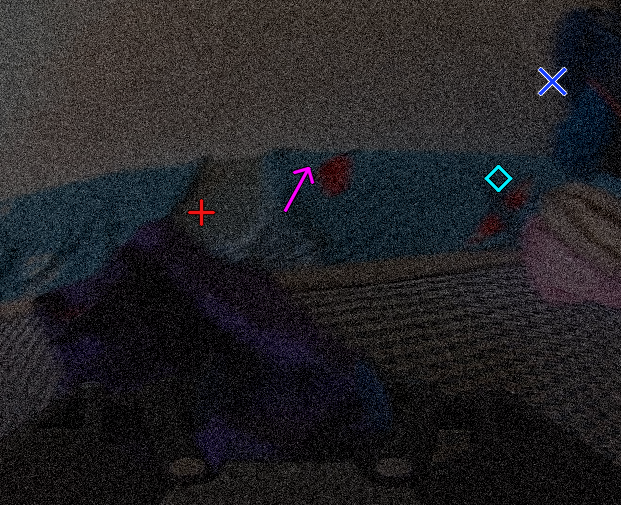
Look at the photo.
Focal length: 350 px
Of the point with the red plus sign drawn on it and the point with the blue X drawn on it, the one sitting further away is the point with the blue X drawn on it.
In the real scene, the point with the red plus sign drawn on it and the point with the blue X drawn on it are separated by seventy-seven centimetres, point to point.
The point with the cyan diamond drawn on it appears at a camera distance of fifty-four centimetres.
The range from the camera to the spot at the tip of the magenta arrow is forty-nine centimetres.
